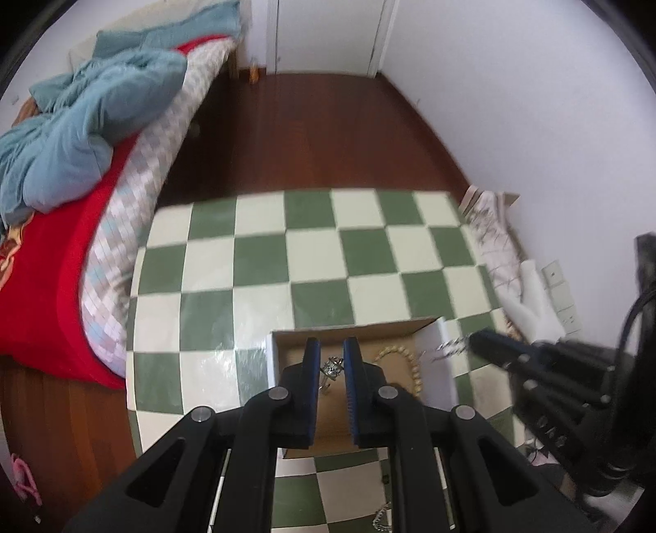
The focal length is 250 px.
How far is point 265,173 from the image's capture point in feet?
3.301

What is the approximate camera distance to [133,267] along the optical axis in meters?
0.332

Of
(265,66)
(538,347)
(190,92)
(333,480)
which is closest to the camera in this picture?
(538,347)

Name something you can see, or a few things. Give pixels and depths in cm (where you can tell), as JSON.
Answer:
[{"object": "bed", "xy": [62, 254]}, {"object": "bead bracelet", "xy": [404, 361]}, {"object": "shallow cardboard box", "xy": [427, 328], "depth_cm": 27.4}, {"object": "silver chain", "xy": [449, 347]}, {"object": "stone", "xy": [333, 368]}]

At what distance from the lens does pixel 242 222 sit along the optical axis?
1.162ft

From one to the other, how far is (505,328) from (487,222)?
0.499 meters

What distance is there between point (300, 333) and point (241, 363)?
0.316 ft

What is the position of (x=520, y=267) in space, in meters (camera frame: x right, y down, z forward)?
(0.622, -0.038, 0.652)

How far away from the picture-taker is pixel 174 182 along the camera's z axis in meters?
0.933

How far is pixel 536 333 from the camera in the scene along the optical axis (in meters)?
0.515

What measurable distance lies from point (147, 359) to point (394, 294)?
1.137 ft

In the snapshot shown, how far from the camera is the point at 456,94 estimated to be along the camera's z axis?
3.071 ft

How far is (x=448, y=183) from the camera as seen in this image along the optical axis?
1159mm

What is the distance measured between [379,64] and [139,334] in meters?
2.444

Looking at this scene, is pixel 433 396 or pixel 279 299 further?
pixel 279 299

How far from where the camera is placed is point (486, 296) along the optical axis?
35.4 centimetres

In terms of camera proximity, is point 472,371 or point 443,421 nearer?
point 443,421

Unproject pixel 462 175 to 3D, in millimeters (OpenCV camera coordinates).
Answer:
(676, -526, 1083)
